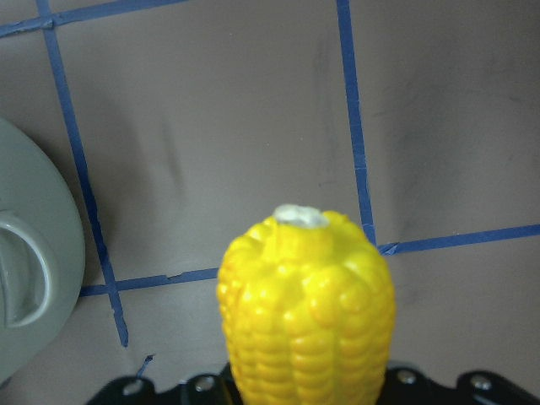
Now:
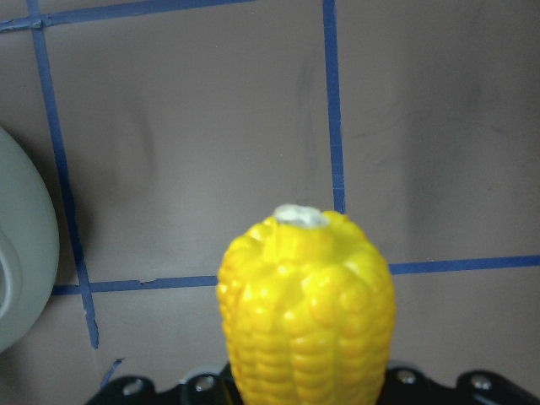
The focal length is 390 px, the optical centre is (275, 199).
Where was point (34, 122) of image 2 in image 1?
[50, 123]
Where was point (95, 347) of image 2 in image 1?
[125, 345]
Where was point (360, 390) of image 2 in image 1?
on the gripper
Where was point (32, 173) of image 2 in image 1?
[54, 173]
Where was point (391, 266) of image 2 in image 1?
[416, 242]
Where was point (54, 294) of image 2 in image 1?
[81, 295]
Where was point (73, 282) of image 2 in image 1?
[100, 281]
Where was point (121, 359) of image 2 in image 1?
[152, 356]
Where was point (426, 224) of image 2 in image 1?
[449, 197]
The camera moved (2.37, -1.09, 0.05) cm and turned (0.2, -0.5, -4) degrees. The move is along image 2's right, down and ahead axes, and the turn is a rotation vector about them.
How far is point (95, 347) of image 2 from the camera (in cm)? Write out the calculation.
In image 1: (125, 345)
Lens distortion: small
Corrected for the turn = (125, 345) rotated by (-0.2, 0.5, 4) degrees = (119, 335)
Disparity in x = 119 - 95 = 24 px
Pixels from centre = 119 - 275 = -156 px
Depth = (focal length × move right - pixels from centre × move ahead) / disparity = (390 × 2.37 - (-156) × 0.05) / 24 = (924.3 - (-7.8)) / 24 = 932.1 / 24 = 38.8 cm
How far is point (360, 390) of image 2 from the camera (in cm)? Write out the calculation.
In image 1: it moves with the camera, so can't triangulate
Depth by eye ≈ 10.1 cm
